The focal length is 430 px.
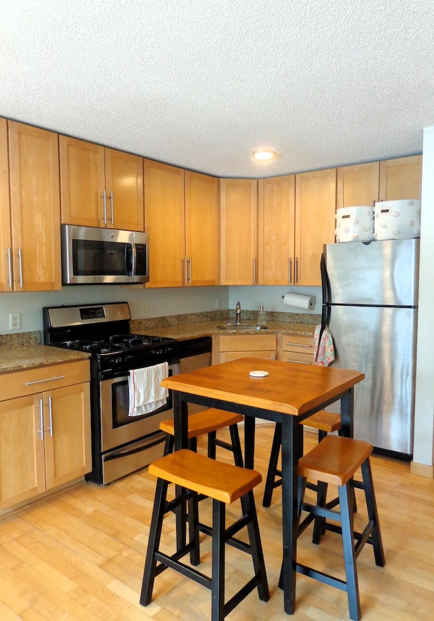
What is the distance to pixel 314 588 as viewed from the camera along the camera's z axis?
6.25ft

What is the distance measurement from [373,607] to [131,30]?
254 cm

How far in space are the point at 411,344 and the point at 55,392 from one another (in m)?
2.41

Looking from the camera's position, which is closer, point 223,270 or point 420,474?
point 420,474

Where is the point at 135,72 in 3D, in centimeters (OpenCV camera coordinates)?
(-39, -112, 203)

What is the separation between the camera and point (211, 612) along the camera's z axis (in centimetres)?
170

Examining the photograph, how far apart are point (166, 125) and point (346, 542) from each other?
2.49 m

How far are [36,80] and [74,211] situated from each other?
970 mm

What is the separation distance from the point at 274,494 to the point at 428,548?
885 mm

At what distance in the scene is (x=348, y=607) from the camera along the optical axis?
179 centimetres

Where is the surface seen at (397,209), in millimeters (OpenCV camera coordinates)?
(1302, -725, 3102)

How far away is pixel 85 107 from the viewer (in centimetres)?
245

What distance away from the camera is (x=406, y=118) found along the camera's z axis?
105 inches

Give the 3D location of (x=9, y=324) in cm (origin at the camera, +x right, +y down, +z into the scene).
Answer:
(-142, 9, 294)

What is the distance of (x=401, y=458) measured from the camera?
322 cm

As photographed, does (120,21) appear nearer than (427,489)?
Yes

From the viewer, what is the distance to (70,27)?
1666mm

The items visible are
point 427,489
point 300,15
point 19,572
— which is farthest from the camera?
point 427,489

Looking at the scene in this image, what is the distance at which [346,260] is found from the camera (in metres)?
3.34

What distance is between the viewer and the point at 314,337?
11.6ft

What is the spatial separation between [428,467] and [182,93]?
2865mm

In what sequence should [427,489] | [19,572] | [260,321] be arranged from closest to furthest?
[19,572], [427,489], [260,321]
